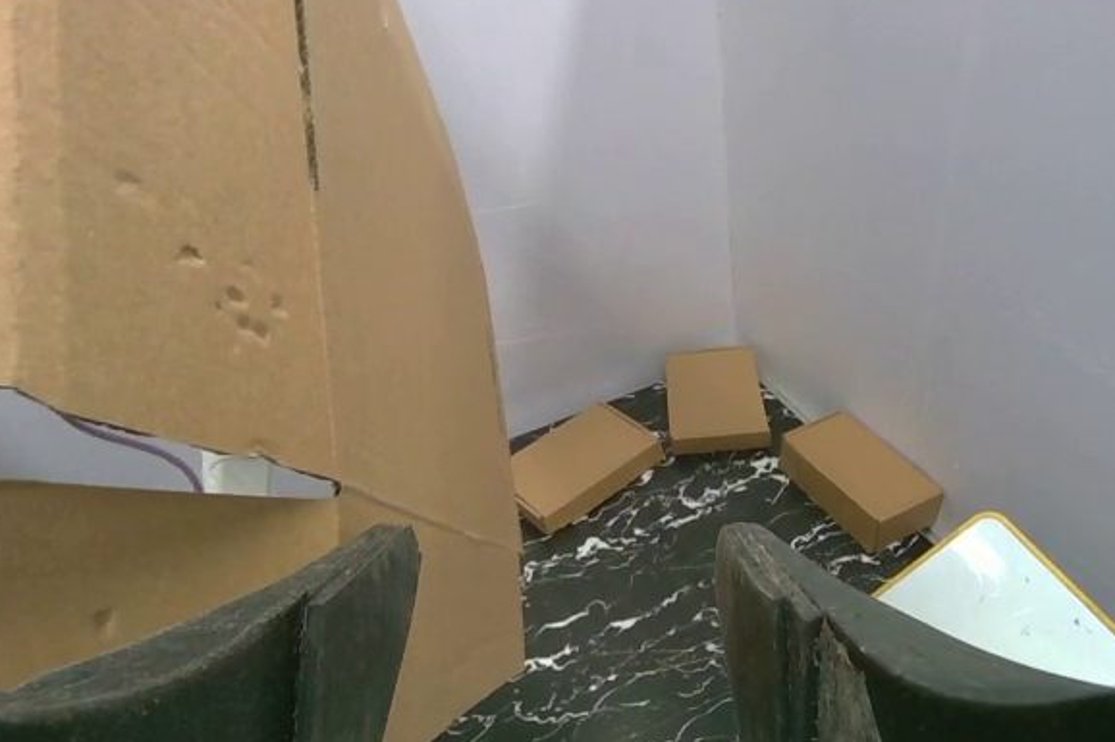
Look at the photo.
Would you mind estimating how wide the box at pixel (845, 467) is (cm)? 10.9 cm
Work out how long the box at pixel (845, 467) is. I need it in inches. 7.3 in
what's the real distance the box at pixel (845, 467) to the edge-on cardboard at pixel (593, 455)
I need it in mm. 322 mm
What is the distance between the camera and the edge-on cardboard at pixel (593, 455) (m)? 1.013 m
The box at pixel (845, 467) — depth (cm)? 90.5 cm
